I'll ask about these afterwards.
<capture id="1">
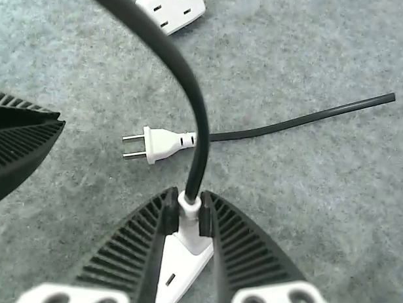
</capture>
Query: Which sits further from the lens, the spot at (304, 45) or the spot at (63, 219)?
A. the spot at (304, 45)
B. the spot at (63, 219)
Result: A
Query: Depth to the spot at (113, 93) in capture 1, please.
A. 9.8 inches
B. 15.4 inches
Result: A
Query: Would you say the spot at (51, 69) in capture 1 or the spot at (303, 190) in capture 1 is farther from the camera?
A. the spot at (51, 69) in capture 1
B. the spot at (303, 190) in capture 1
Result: A
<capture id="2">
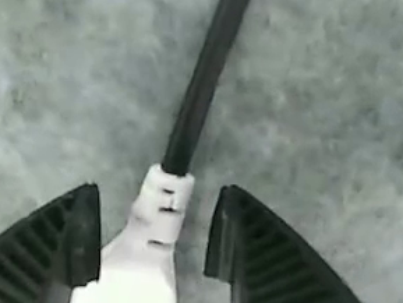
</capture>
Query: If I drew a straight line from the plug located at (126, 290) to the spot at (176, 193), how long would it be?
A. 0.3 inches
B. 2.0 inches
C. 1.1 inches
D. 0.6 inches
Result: C
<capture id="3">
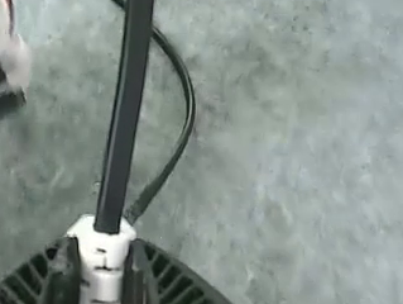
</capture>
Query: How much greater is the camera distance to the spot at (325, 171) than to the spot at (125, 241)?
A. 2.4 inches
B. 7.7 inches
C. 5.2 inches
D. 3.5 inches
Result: C
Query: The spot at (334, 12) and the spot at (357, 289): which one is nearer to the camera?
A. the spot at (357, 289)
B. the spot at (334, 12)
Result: A
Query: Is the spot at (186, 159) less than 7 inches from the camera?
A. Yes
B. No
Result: B
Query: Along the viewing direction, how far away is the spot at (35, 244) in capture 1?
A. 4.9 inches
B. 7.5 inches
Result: B
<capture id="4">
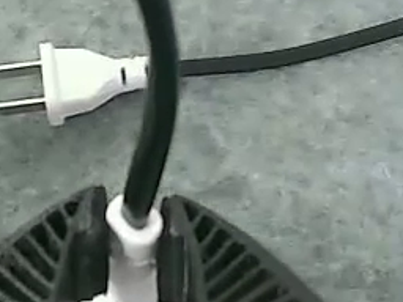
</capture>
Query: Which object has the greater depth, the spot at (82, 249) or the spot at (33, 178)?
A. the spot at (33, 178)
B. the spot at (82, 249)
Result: A
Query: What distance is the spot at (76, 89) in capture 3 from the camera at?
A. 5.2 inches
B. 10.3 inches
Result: B
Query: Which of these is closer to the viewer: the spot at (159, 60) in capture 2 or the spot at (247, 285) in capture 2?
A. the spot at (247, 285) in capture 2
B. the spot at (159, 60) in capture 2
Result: A
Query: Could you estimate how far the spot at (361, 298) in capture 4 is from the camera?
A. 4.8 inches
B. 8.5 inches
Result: B
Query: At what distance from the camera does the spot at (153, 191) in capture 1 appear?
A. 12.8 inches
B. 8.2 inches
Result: B
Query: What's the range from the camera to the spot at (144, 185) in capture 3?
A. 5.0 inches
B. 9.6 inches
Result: B
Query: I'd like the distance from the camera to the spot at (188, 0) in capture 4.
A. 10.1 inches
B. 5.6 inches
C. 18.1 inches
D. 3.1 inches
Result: A
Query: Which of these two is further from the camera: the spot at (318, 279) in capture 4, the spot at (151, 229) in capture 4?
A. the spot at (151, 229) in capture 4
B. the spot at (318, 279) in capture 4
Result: B
